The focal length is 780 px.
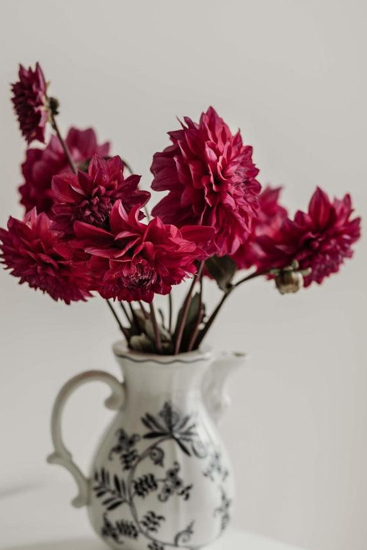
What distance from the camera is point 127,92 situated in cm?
107

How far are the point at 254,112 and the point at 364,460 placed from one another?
2.20 ft

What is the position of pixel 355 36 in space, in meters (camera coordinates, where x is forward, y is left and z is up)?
(1.28, -0.28, 0.39)

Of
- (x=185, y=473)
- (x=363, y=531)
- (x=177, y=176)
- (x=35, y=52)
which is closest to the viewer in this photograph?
(x=177, y=176)

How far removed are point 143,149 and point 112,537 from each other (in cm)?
52

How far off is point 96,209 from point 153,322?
0.20m

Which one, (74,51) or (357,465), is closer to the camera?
(74,51)

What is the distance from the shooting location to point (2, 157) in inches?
38.1

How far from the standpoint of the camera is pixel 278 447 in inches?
52.2

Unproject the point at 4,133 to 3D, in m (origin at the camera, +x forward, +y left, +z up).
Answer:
(0.96, 0.22, 0.17)

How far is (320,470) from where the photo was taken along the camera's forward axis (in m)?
1.38

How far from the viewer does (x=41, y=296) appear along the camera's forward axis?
40.4 inches

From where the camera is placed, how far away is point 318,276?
0.83 metres

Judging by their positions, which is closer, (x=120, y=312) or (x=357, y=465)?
(x=120, y=312)

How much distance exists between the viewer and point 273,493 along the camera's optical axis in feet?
4.40

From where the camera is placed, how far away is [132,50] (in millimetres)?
1062

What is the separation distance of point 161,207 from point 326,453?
0.85m

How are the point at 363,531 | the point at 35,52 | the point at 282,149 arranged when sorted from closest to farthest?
the point at 35,52
the point at 282,149
the point at 363,531

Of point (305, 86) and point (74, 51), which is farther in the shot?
point (305, 86)

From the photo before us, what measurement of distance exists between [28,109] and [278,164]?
1.80 ft

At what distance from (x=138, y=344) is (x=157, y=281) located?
215mm

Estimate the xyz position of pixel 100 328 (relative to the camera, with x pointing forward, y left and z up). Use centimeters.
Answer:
(109, 12, -8)

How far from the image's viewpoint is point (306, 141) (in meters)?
1.26
